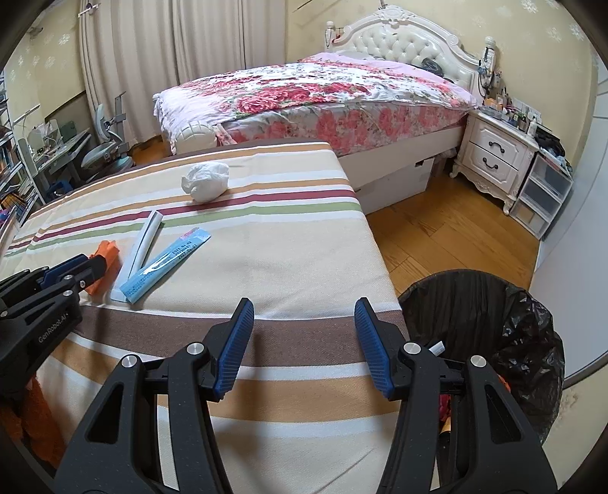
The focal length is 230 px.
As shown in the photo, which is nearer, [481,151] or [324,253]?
[324,253]

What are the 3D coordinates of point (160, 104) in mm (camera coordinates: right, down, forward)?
(-701, -685, 824)

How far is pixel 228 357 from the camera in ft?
0.243

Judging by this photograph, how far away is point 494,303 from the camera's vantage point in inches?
8.57

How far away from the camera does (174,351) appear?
116 millimetres

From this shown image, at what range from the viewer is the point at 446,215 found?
3.777 feet

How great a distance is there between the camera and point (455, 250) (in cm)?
98.4

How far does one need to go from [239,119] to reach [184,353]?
0.539 m

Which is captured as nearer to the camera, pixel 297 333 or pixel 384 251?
pixel 297 333

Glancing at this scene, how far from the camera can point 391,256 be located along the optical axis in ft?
3.190

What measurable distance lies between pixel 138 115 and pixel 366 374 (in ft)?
9.605

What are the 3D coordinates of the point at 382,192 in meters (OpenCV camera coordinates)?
(0.378, -0.257, 1.088)

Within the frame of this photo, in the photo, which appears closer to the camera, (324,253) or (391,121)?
(324,253)

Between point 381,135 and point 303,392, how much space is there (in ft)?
2.897

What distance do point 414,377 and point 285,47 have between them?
3405 millimetres

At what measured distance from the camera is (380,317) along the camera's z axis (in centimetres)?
13.1

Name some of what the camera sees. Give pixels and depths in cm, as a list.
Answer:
- black trash bin (494, 323): 21.5 cm

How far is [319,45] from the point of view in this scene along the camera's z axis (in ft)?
6.896
